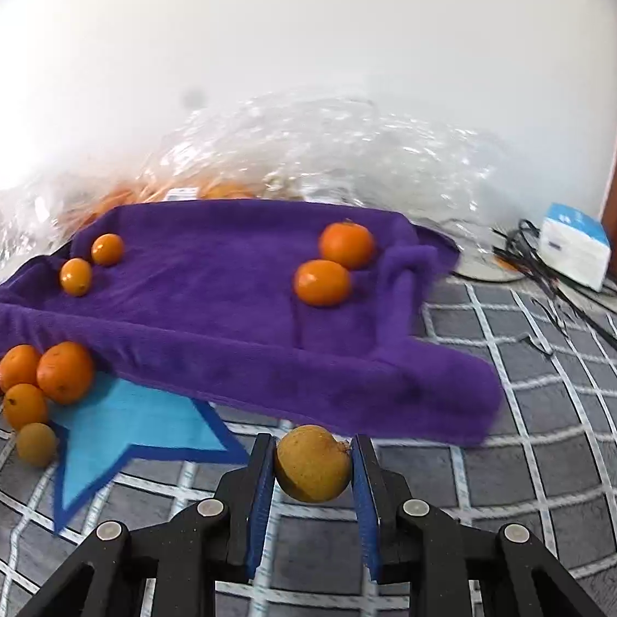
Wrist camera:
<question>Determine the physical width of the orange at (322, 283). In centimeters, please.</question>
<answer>3.7 centimeters.</answer>
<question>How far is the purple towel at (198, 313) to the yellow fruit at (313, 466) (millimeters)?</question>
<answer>156 millimeters.</answer>
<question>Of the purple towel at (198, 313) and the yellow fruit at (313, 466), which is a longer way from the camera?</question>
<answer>The purple towel.</answer>
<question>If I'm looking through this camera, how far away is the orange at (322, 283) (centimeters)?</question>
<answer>21.3 centimeters.</answer>
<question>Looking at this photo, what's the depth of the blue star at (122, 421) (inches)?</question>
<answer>6.4 inches.</answer>
